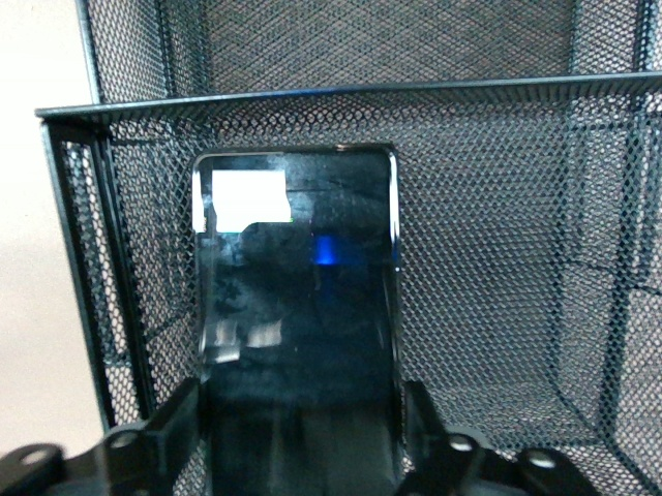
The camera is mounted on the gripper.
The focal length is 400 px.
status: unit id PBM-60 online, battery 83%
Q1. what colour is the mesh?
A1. the mesh is black.

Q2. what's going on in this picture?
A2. a gripper is holding a dark, glossy phone upright in front of a metal mesh organizer, with a pale surface off to the left.

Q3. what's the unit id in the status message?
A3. the unit id is PBM-60.

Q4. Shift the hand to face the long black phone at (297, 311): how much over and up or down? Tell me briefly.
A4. 0.2 cm left and 4.0 cm up.

